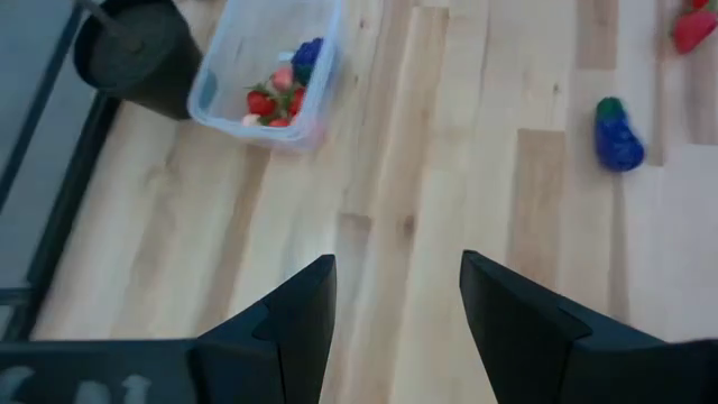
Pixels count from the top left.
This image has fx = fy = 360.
> If a hand at the photo's centre retreats from the black plant pot at (146, 76), does it go right or left?
right
> If this photo were rotated 90 degrees clockwise, would the red strawberry at (697, 24) end up nearer the top or bottom?
bottom
> If only the gripper can be moved, which way, right or left, should it go in the camera image to line up with the red strawberry at (697, 24)?
right
